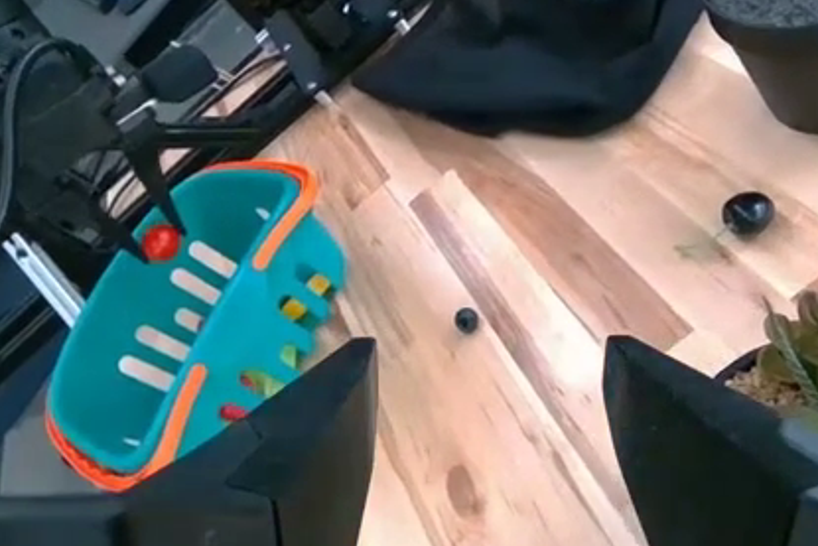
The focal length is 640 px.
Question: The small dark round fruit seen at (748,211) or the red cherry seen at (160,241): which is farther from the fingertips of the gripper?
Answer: The red cherry.

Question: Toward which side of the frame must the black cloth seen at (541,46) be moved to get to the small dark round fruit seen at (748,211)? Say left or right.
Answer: Right.

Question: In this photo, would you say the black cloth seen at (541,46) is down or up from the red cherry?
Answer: Up.

